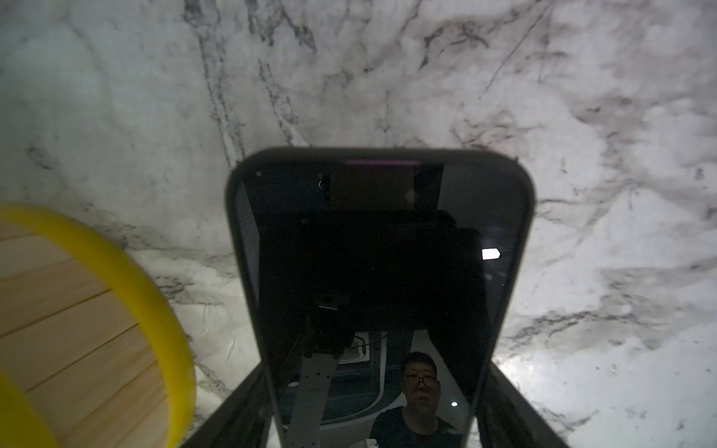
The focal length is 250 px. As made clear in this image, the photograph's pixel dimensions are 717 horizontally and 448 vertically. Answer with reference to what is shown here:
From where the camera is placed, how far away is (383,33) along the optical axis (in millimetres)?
96

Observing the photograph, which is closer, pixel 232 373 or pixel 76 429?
pixel 76 429

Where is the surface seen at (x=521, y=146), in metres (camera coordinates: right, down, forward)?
(0.062, -0.032, 0.102)

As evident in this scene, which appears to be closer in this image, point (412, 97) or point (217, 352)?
point (412, 97)

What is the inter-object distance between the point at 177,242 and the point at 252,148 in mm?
58

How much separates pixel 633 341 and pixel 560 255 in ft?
0.18

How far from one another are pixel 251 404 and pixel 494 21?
144mm

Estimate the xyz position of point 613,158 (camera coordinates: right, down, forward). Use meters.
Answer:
(0.098, -0.027, 0.101)

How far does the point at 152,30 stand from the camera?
0.10 meters

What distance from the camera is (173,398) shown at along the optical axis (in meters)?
0.12

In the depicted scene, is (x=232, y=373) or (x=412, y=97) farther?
(x=232, y=373)

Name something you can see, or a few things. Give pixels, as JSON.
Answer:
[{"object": "phone", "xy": [380, 252]}]

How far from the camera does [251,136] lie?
0.352 feet

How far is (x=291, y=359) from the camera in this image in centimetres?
8.3

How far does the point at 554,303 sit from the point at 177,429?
0.20m

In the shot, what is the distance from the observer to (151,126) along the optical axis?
0.11m

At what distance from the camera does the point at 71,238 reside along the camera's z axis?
111mm

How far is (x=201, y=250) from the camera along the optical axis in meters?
0.12
